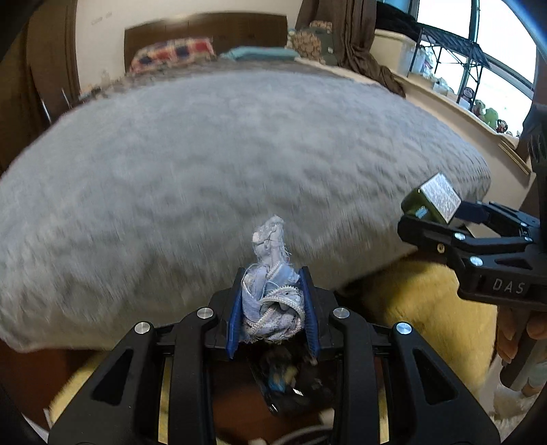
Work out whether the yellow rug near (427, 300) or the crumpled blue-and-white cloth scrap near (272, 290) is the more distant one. The yellow rug.
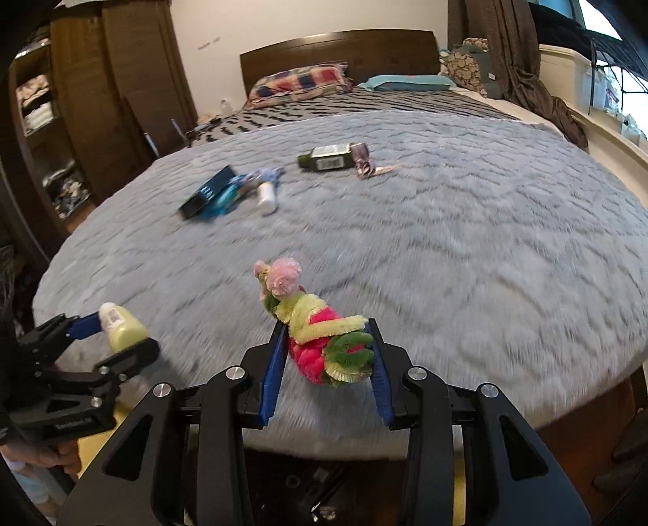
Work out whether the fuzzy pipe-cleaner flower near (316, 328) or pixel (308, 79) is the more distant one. Pixel (308, 79).
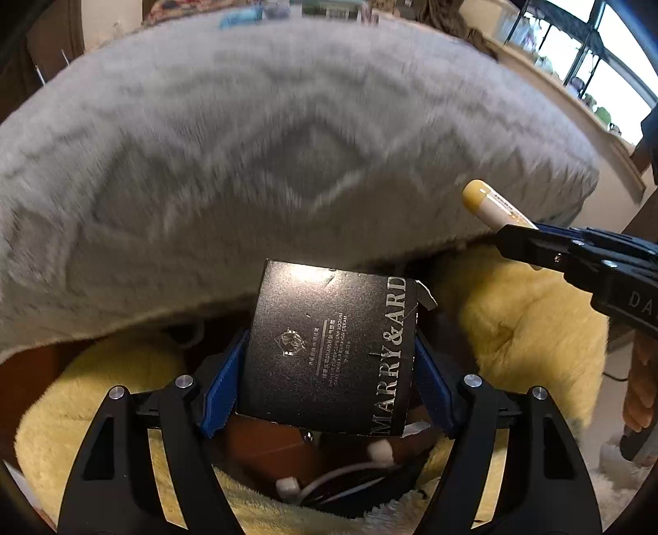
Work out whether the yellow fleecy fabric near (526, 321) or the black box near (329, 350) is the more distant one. The yellow fleecy fabric.
